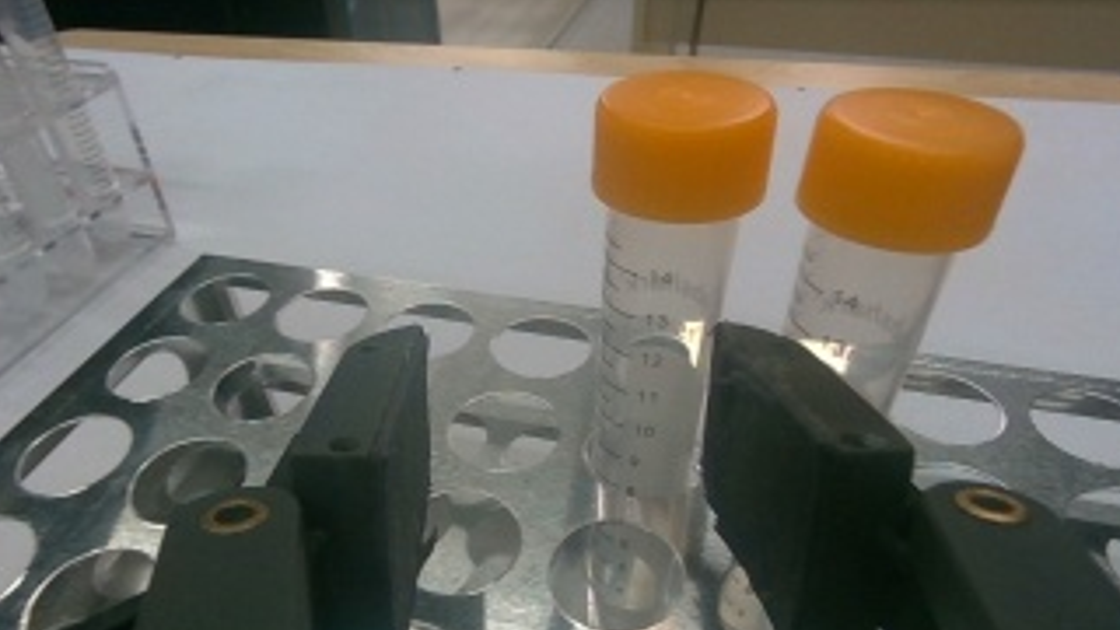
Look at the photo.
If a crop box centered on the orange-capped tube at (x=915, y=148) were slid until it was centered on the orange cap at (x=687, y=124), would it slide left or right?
left
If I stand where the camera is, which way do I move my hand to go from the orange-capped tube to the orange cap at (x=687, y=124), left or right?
left
